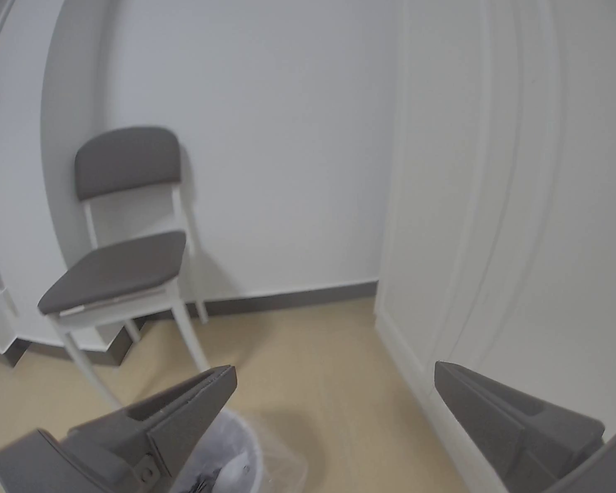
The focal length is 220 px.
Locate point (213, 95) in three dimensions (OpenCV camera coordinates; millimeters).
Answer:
(-330, -512, 627)

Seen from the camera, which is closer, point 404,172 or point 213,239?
point 404,172

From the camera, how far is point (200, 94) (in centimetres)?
61.7

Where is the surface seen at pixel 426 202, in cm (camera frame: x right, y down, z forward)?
(27.5, -10.6, 45.2)

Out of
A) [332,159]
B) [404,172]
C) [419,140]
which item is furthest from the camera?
[332,159]

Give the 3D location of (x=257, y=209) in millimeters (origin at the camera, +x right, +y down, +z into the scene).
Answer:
(-192, -140, 806)

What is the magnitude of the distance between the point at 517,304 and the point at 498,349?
91 millimetres

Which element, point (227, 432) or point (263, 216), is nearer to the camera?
point (227, 432)

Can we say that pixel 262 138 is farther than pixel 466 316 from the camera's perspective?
Yes

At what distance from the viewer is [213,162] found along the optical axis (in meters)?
0.716

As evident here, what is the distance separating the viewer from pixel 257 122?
0.686 metres

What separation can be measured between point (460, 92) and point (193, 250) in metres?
0.959

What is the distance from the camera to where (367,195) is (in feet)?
2.784

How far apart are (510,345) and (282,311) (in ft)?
2.884

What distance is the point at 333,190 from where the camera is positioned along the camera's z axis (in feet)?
2.697

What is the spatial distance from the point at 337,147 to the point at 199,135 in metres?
0.492

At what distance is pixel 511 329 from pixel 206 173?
0.929m

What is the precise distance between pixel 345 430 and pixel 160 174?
0.965m

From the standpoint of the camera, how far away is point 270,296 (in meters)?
0.957

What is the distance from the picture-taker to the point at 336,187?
82.0 centimetres

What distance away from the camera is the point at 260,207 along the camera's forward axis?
2.642ft

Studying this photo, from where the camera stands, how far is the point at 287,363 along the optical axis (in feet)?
2.286

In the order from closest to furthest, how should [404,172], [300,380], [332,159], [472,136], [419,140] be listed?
1. [472,136]
2. [419,140]
3. [404,172]
4. [300,380]
5. [332,159]
